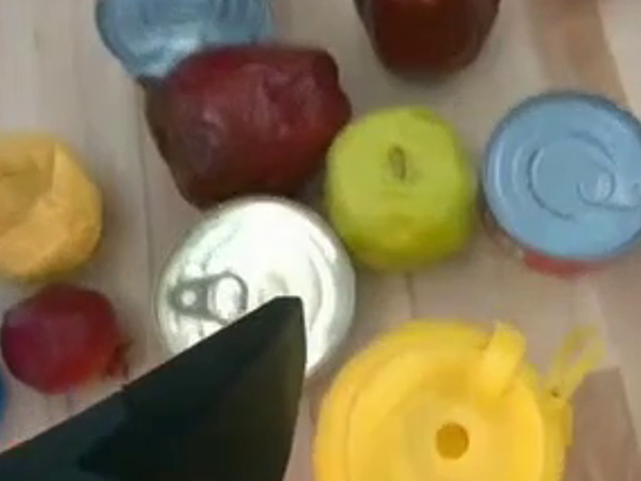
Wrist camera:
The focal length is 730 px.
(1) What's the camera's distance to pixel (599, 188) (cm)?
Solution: approximately 32.8 cm
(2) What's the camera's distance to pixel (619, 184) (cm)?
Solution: approximately 32.7 cm
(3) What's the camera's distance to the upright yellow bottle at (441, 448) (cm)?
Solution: approximately 16.2 cm
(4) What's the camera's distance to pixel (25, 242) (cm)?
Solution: approximately 34.0 cm
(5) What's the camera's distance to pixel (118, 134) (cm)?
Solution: approximately 40.4 cm
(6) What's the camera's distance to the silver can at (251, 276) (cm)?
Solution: approximately 33.0 cm
